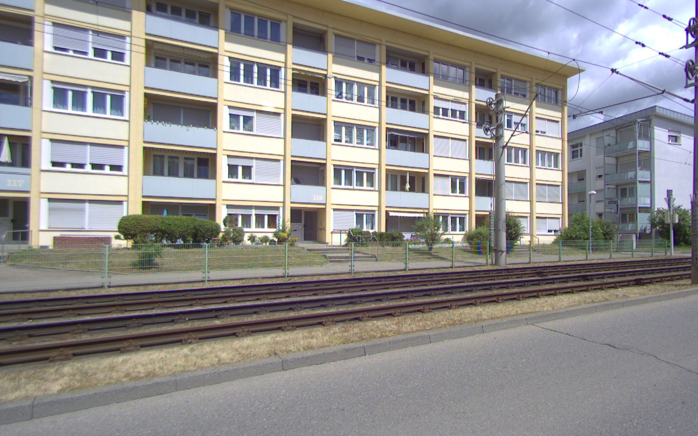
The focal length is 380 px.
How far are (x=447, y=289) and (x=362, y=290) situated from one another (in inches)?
90.0

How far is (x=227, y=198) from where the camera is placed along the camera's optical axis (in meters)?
20.9

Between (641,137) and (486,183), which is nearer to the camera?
(486,183)

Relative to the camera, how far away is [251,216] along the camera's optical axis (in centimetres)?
2156

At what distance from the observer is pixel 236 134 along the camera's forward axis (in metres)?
21.2

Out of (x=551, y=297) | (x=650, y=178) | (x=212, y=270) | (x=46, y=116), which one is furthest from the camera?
(x=650, y=178)

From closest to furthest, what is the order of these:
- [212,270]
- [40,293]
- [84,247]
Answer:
[40,293]
[212,270]
[84,247]

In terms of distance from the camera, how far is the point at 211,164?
21524mm

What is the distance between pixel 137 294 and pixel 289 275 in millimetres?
4527

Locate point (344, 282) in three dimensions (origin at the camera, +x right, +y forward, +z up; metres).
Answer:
(-0.13, 11.83, -1.92)

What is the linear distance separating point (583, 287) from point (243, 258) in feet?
39.1

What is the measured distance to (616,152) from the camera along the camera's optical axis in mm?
42074

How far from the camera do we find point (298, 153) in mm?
22460

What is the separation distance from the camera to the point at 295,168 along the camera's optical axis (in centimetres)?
2343

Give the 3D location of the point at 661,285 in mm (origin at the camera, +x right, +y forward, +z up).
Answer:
(8431, 10004, -1742)

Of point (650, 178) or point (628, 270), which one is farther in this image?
point (650, 178)

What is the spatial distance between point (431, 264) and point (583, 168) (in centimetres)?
4090

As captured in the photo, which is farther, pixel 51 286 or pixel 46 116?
pixel 46 116

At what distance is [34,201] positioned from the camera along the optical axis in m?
17.4

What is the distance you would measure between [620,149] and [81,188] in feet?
156

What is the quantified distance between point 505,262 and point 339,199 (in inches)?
411

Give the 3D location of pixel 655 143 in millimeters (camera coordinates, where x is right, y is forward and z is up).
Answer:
(32175, 39231, 7562)

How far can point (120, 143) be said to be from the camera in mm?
19089
